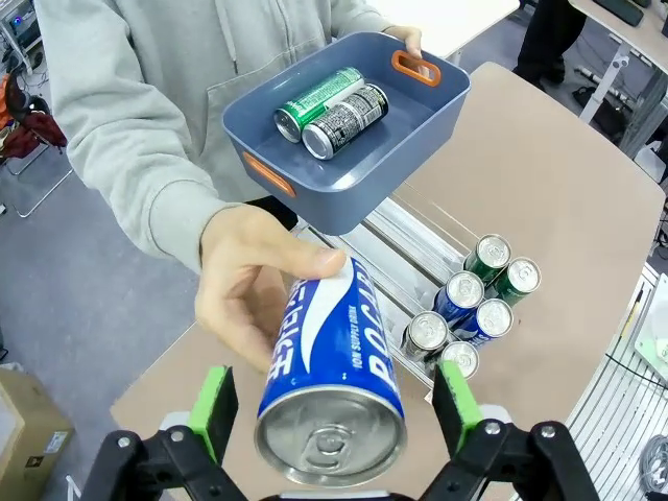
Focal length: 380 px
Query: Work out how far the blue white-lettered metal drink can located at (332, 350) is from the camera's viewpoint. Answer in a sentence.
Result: The blue white-lettered metal drink can located at (332, 350) is at a depth of 121 mm.
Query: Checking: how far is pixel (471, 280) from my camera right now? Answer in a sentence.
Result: Pixel (471, 280) appears at a camera distance of 480 mm.
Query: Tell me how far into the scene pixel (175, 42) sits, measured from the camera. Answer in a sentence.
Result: The camera is separated from pixel (175, 42) by 394 mm.
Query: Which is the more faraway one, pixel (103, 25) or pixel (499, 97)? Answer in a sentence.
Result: Ranking pixel (103, 25) and pixel (499, 97) by depth, the farther comes out as pixel (499, 97).
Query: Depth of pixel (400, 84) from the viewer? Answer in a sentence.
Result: Along the camera's viewing axis, pixel (400, 84) is 517 mm out.
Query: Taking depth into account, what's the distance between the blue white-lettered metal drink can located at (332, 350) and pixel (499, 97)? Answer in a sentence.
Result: The estimated distance from pixel (499, 97) to the blue white-lettered metal drink can located at (332, 350) is 885 mm.
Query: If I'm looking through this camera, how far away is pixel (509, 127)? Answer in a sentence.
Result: The distance between the lens and pixel (509, 127) is 758 mm.
